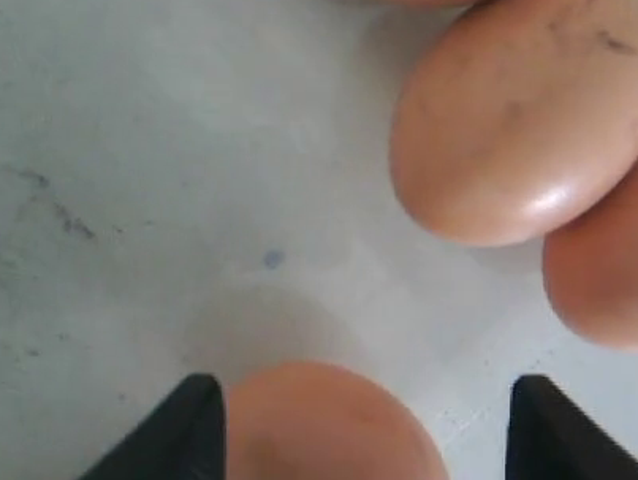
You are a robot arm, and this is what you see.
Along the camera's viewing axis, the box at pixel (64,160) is 156 mm out.
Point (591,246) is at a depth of 153 mm.
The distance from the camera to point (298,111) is 164 mm.
